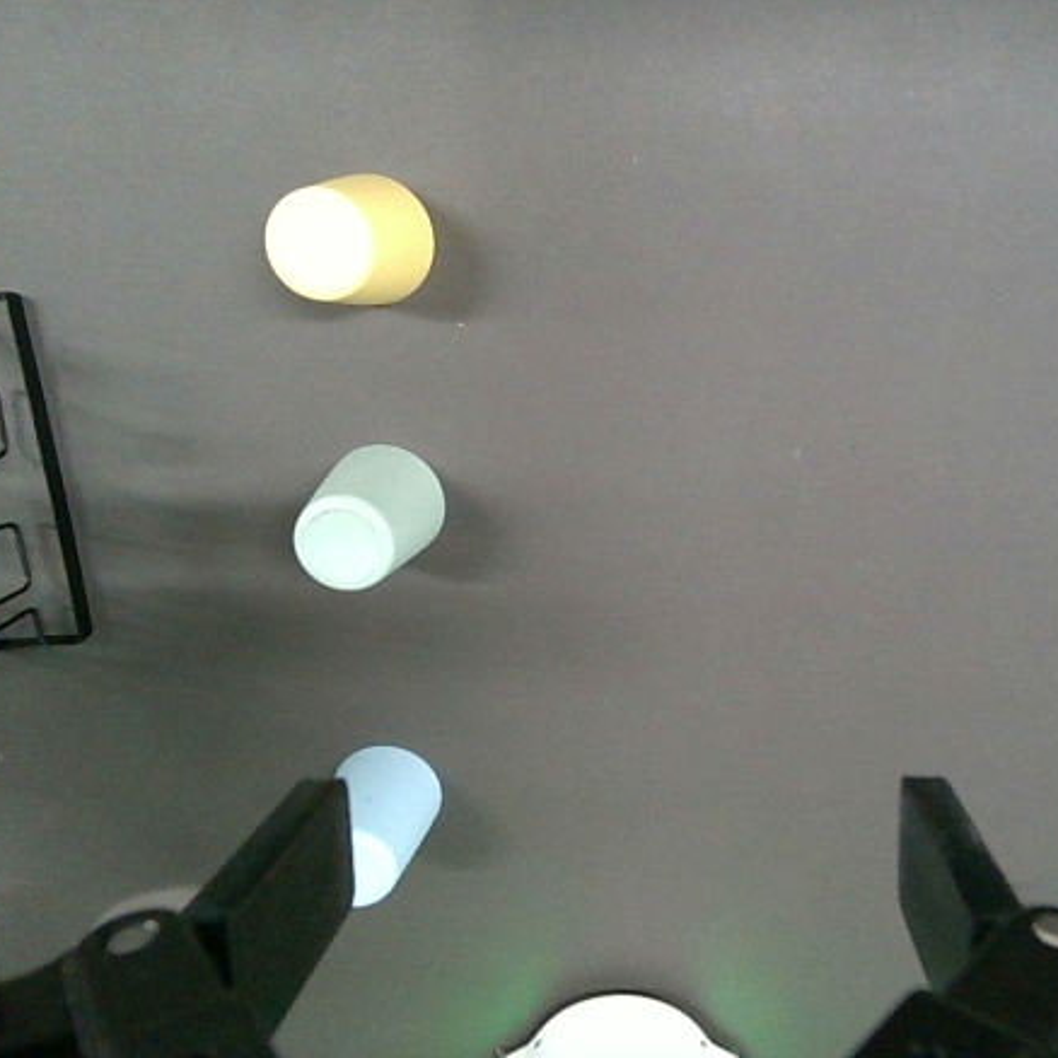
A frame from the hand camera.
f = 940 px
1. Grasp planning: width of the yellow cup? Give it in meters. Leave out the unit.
0.069
